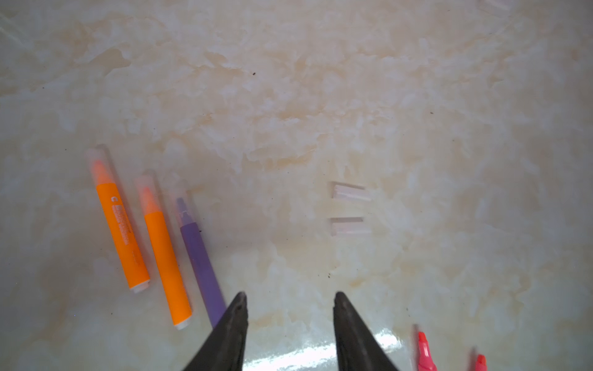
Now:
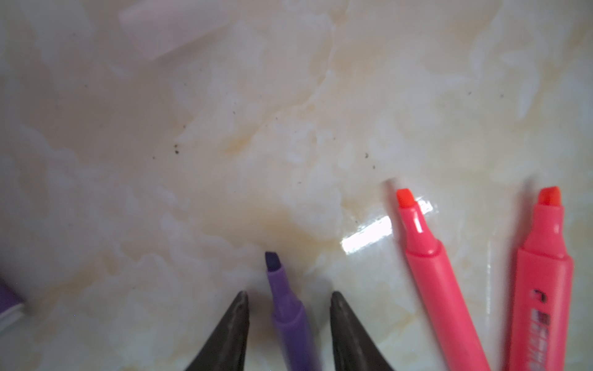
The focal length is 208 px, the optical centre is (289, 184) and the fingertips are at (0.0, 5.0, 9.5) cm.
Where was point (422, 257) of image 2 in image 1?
[427, 370]
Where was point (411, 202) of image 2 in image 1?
[424, 340]
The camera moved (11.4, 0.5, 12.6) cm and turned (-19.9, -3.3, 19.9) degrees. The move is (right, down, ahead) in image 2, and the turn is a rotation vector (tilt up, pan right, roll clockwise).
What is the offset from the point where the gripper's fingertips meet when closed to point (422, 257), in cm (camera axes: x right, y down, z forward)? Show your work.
Match in image 1: (427, 370)
Lens distortion: small
Without the rotation = (427, 370) rotated by (19.9, 3.3, -19.9) degrees = (456, 226)
Parallax in x = 456 − 422 = 34 px
Pixels from centre = 456 − 289 = 167 px
Depth = (focal length × move right − pixels from centre × move ahead) / parallax = (208 × 11.4 − 167 × 12.6) / 34 = (2371.2 − 2104.2) / 34 = 267 / 34 = 7.9 cm
Right of the camera ≈ 5.1 cm
Down from the camera ≈ 2.6 cm
From the fingertips = (right, down, depth) − fingertips = (5.1, 2.6, 7.9) − (0.0, 5.0, 9.5) = (5.1, -2.4, -1.6) cm
Is that point where the fingertips would close? no
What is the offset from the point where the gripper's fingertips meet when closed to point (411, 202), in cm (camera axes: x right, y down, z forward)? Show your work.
Match in image 1: (424, 340)
Lens distortion: small
Without the rotation = (424, 340) rotated by (19.9, 3.3, -19.9) degrees = (451, 204)
Parallax in x = 451 − 411 = 40 px
Pixels from centre = 451 − 289 = 162 px
Depth = (focal length × move right − pixels from centre × move ahead) / parallax = (208 × 11.4 − 162 × 12.6) / 40 = (2371.2 − 2041.2) / 40 = 330 / 40 = 8.2 cm
Right of the camera = (x − centre x) × depth / focal length = (411 − 289) × 8.2 / 208 = 4.8 cm
Down from the camera = (y − centre y) × depth / focal length = (202 − 184) × 8.2 / 208 = 0.7 cm
From the fingertips = (right, down, depth) − fingertips = (4.8, 0.7, 8.2) − (0.0, 5.0, 9.5) = (4.8, -4.3, -1.3) cm
Is that point where the fingertips would close? no
